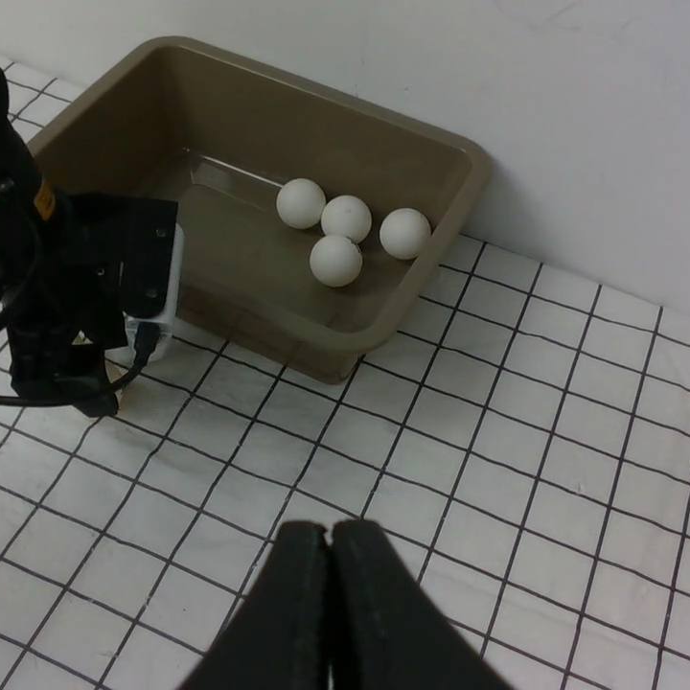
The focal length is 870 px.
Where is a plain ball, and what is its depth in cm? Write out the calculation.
Pixel: (334, 262)
Endpoints: (310, 261), (362, 261)
Size in pixels = 362 − 310 = 52 px
Actual size ≈ 4.0 cm
Depth = focal length × actual size / size in pixels = 870 × 4.0 / 52 = 66.9 cm
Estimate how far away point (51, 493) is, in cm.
57.0
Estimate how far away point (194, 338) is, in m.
0.65
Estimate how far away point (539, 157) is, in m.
0.65
